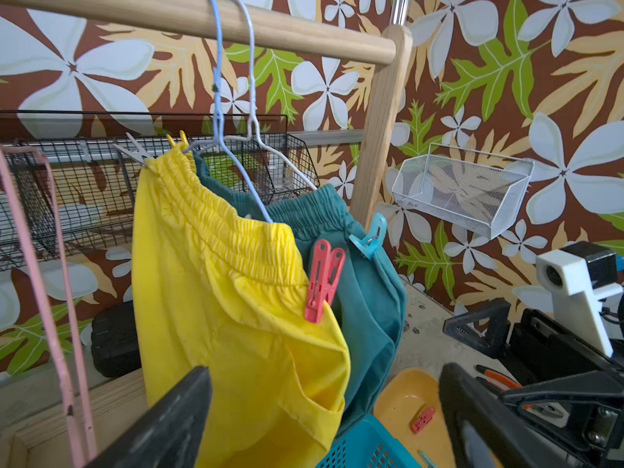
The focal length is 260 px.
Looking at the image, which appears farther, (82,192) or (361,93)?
(361,93)

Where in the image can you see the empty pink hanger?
(32,264)

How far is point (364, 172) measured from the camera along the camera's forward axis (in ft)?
1.403

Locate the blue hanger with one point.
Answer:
(219, 101)

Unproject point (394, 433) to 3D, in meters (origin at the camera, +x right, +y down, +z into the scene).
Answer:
(0.151, 0.340, 0.473)

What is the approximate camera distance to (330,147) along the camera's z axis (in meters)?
0.780

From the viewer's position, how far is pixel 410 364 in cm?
59.3

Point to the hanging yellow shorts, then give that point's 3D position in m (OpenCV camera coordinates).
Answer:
(219, 283), at (-0.088, 0.044, 0.258)

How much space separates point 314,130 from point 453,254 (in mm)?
522

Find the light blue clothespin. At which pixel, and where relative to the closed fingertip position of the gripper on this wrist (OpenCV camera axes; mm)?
[371, 240], offset (42, -45, 112)

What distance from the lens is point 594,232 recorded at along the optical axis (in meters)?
0.492

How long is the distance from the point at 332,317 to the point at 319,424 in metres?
0.066

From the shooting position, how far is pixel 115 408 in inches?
19.01

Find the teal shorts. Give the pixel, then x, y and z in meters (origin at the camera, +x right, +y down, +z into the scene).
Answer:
(372, 308), at (0.052, 0.059, 0.220)

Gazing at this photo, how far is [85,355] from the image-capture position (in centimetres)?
57.9

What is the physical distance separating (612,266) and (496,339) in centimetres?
13.2

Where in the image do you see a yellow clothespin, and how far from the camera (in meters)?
[185, 144], 0.322 meters

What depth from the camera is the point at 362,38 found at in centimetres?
30.1

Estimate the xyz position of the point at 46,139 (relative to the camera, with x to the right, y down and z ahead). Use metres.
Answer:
(-0.385, -0.130, 0.406)

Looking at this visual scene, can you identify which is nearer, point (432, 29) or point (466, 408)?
point (466, 408)

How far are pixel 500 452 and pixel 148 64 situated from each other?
1.980 ft

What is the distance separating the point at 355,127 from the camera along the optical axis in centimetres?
80.8

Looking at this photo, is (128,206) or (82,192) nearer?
(82,192)
